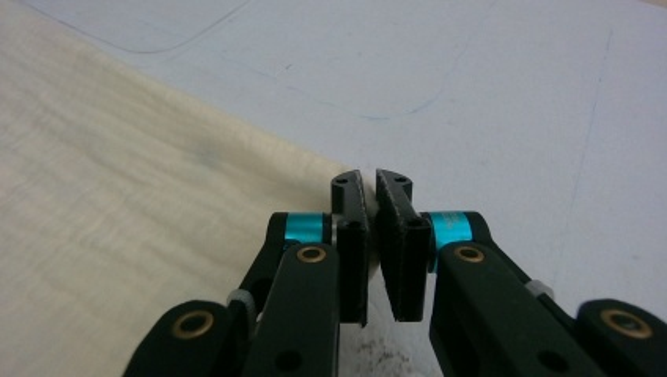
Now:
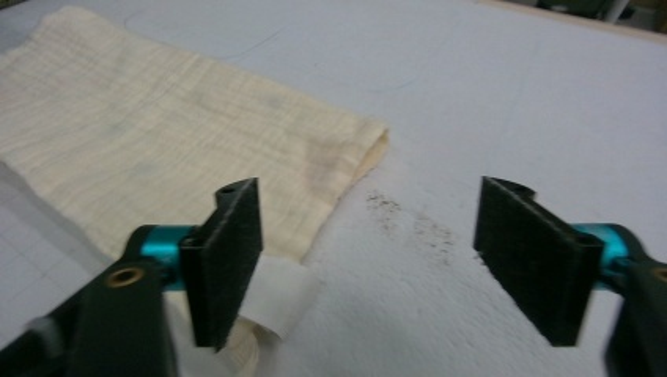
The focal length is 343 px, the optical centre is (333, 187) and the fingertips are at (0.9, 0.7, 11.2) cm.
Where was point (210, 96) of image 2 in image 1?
[105, 139]
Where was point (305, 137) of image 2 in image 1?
[254, 231]
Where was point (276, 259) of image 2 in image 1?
out of view
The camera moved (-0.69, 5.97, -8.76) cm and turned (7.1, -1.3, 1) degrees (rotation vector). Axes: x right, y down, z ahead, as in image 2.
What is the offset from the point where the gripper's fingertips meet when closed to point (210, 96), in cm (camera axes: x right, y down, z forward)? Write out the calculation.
Match in image 1: (105, 139)
Lens distortion: small
Corrected for the turn = (105, 139) rotated by (-7.1, 1.3, -1) degrees = (118, 186)
Parallax in x = 118 - 210 = -92 px
Pixels from centre = 118 - 333 = -215 px
Depth = (focal length * move right - pixels from centre * move ahead) / parallax = (343 * (-0.69) - (-215) * (-8.76)) / (-92) = (-236.67 - 1883.4) / (-92) = -2120.07 / (-92) = 23.0 cm
Right of the camera = (x - centre x) * depth / focal length = (210 - 333) * 23.0 / 343 = -8.2 cm
Down from the camera = (y - centre y) * depth / focal length = (96 - 187) * 23.0 / 343 = -6.1 cm
Offset = (right, down, depth) - fingertips = (-8.2, -6.1, 23.0) - (0.9, 0.7, 11.2) = (-9.1, -6.8, 11.8) cm
Between the fingers? no
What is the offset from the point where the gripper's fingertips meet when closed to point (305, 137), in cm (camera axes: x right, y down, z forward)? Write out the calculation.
Match in image 1: (254, 231)
Lens distortion: small
Corrected for the turn = (254, 231) rotated by (-7.1, 1.3, -1) degrees = (262, 276)
Parallax in y = 276 - 137 = 139 px
Pixels from centre = 276 - 187 = 89 px
Depth = (focal length * move down - pixels from centre * move ahead) / parallax = (343 * 5.97 - 89 * (-8.76)) / 139 = (2047.71 - (-779.64)) / 139 = 2827.35 / 139 = 20.3 cm
Right of the camera = (x - centre x) * depth / focal length = (305 - 333) * 20.3 / 343 = -1.7 cm
Down from the camera = (y - centre y) * depth / focal length = (137 - 187) * 20.3 / 343 = -3.0 cm
Offset = (right, down, depth) - fingertips = (-1.7, -3.0, 20.3) - (0.9, 0.7, 11.2) = (-2.6, -3.7, 9.1) cm
Between the fingers? no
